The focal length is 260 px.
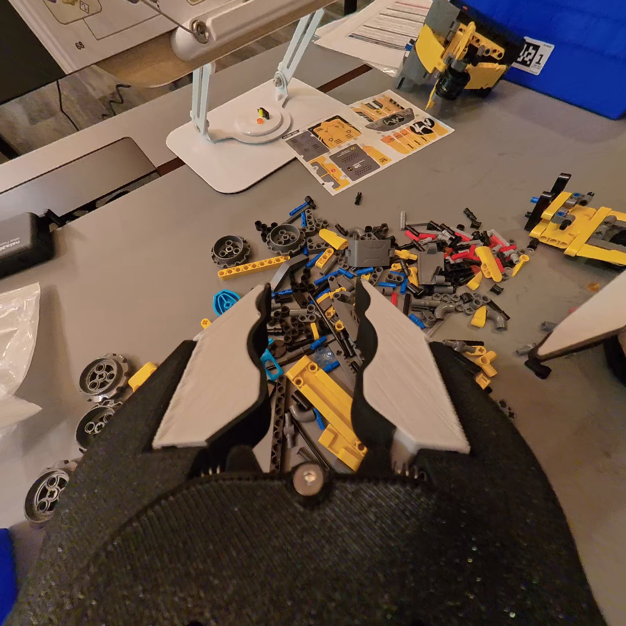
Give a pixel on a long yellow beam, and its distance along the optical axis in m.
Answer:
(325,399), 0.203 m

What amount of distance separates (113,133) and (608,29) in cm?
61.6

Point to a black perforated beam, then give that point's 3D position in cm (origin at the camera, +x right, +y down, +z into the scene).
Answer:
(279, 416), at (-2.5, 7.8, 19.6)

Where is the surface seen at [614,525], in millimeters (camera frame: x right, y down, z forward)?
(189, 133, 165)

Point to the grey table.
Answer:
(135, 271)

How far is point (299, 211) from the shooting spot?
289 mm

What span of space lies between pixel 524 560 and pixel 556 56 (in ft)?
1.74

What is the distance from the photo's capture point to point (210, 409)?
70 mm

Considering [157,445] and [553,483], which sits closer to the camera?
[157,445]

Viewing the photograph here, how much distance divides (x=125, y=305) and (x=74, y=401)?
3.55 inches

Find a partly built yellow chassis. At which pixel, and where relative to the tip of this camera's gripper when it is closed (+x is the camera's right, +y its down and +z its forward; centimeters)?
(582,237), offset (24.1, -5.3, 8.2)

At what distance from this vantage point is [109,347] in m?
0.24

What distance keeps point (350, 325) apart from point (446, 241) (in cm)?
13.5

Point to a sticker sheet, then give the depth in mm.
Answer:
[369, 142], 335 mm

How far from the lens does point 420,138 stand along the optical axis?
1.102ft

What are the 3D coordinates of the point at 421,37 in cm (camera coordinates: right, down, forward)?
(13.3, -33.6, 32.1)

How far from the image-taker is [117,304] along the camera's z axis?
255mm

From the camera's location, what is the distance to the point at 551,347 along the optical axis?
10.8cm

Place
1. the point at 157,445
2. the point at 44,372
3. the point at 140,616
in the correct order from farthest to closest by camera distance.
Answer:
the point at 44,372
the point at 157,445
the point at 140,616

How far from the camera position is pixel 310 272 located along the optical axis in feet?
0.82

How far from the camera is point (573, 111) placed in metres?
0.34

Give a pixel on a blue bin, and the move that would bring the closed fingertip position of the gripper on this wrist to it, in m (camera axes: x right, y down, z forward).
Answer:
[575,61], offset (0.318, -0.290, 0.165)

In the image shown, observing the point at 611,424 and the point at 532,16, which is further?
the point at 532,16
